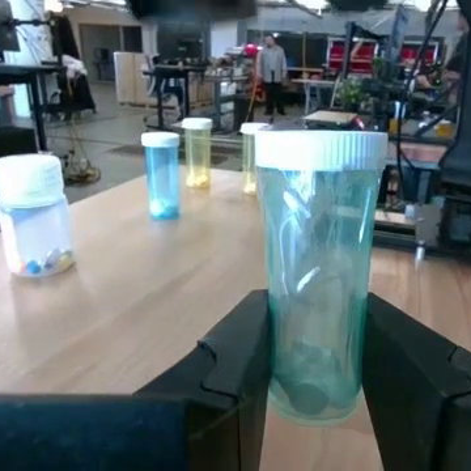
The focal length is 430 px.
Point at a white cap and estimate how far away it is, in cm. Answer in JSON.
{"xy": [323, 151], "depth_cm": 7.9}
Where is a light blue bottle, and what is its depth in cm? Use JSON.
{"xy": [161, 143], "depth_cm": 30.5}
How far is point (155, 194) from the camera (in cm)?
31.8
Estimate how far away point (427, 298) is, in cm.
52.3
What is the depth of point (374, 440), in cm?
31.9
